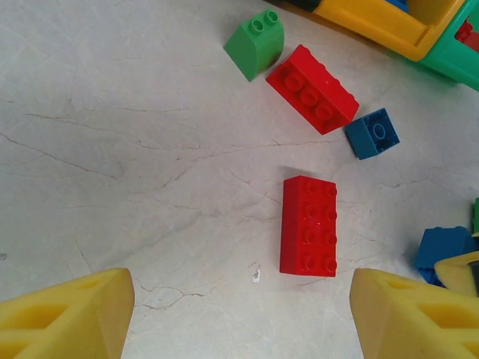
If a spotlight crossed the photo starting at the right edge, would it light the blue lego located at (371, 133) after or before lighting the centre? Before
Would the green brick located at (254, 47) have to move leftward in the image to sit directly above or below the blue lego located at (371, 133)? No
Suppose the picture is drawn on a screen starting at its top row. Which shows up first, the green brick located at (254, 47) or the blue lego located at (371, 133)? The green brick
